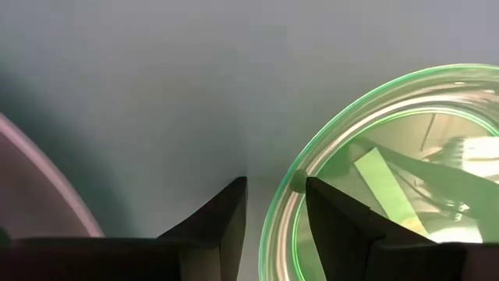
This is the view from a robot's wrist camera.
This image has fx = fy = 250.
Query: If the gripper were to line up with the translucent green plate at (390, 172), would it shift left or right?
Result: Right
